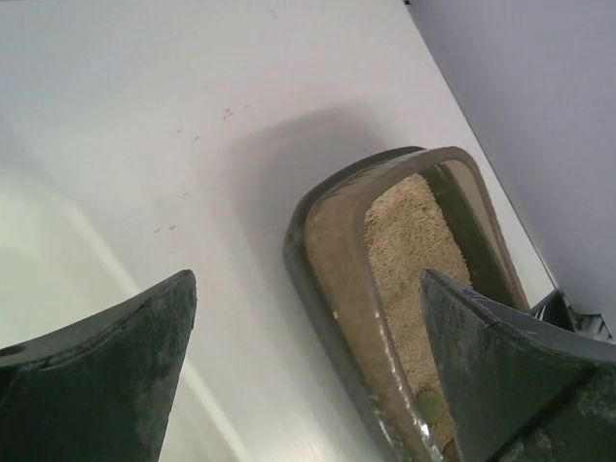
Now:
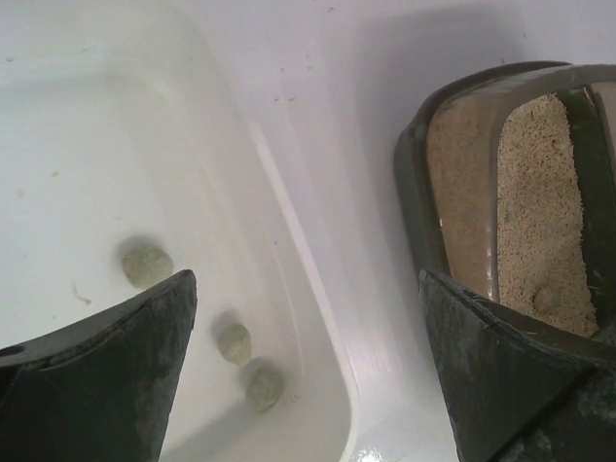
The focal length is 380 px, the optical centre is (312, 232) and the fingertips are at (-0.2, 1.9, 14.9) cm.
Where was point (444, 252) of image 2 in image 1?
[346, 342]
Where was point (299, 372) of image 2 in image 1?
out of view
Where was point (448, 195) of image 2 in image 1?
[335, 286]
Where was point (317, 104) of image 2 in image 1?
[199, 225]
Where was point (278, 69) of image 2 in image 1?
[154, 202]
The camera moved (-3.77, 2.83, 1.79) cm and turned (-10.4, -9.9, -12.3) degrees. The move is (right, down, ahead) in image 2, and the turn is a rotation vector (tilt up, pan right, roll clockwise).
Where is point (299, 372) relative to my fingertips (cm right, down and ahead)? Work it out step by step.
In image 1: out of view, so can't triangulate
Estimated depth ≈ 31.3 cm
Right of the camera = (x - centre x) × depth / focal length = (299 - 312) × 31.3 / 380 = -1.1 cm
Down from the camera = (y - centre y) × depth / focal length = (372 - 232) × 31.3 / 380 = 11.5 cm
From the fingertips = (right, down, depth) - fingertips = (-1.1, 11.5, 31.3) - (-0.2, 1.9, 14.9) = (-0.9, 9.6, 16.4) cm
Between the fingers? no
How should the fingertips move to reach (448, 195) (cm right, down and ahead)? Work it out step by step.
In image 1: (335, 286)
Lens distortion: small
With the camera's turn undone = (335, 286) rotated by (10.4, 9.9, 12.3) degrees = (396, 228)
Disparity in x = 396 - 448 = -52 px
Pixels from centre = 396 - 312 = 84 px
Depth = (focal length × move right - pixels from centre × move ahead) / disparity = (380 × (-3.77) - 84 × 1.79) / (-52) = (-1432.6 - 150.36) / (-52) = -1582.96 / (-52) = 30.4 cm
Right of the camera = (x - centre x) × depth / focal length = (448 - 312) × 30.4 / 380 = 10.9 cm
Down from the camera = (y - centre y) × depth / focal length = (195 - 232) × 30.4 / 380 = -3.0 cm
From the fingertips = (right, down, depth) - fingertips = (10.9, -3.0, 30.4) - (-0.2, 1.9, 14.9) = (11.1, -4.9, 15.5) cm
Between the fingers? no
